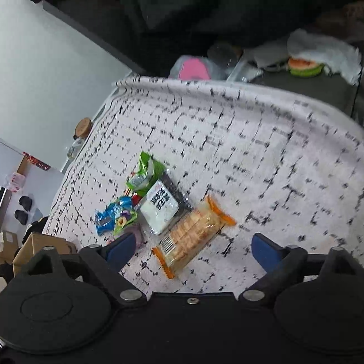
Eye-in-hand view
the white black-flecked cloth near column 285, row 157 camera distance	21.3 cm.
